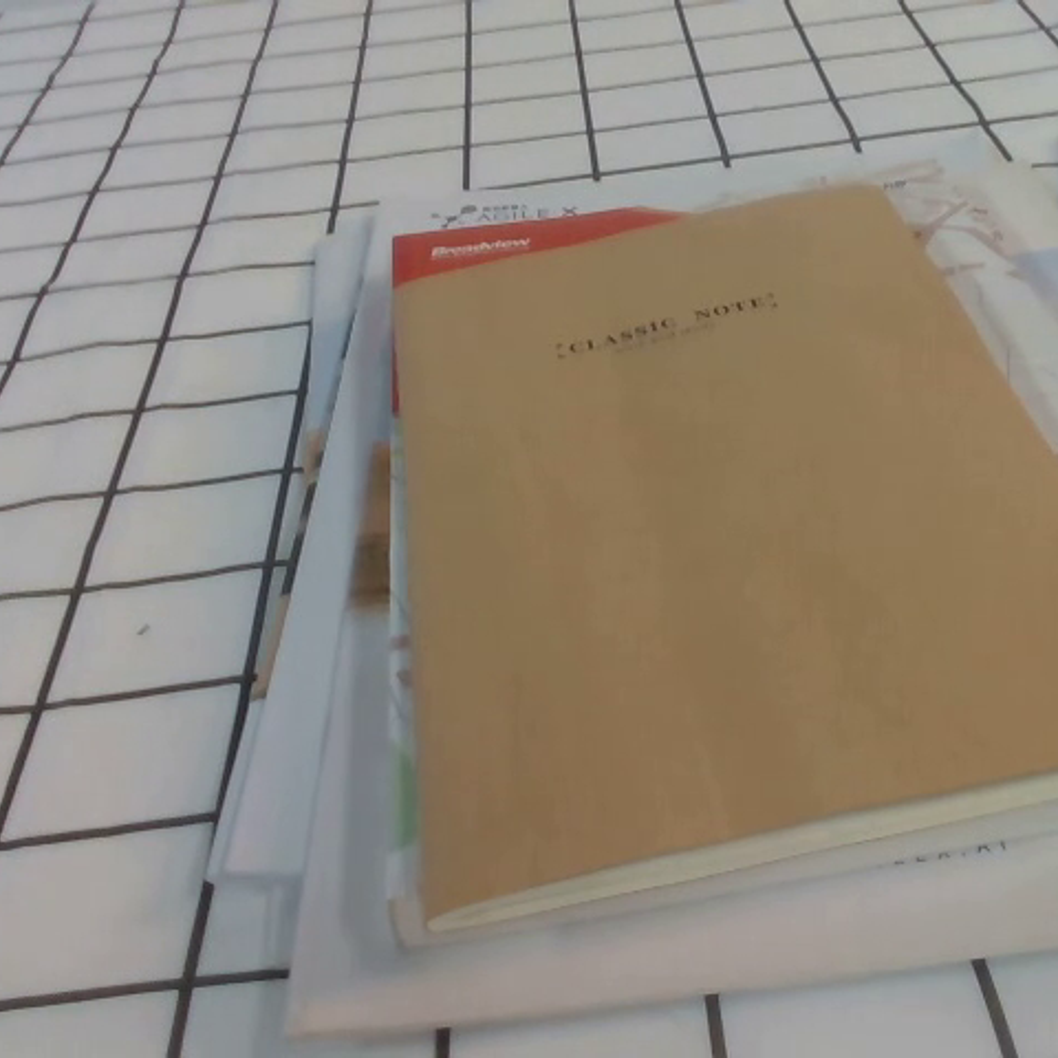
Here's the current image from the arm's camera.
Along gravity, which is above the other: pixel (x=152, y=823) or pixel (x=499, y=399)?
pixel (x=499, y=399)

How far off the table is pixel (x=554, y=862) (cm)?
around 3.2 cm

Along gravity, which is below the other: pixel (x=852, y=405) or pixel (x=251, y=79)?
pixel (x=251, y=79)

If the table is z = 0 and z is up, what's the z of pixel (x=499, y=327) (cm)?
around 3.4 cm

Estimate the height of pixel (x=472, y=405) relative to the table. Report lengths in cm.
around 3.3 cm

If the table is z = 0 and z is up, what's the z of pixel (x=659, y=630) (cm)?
around 3.4 cm

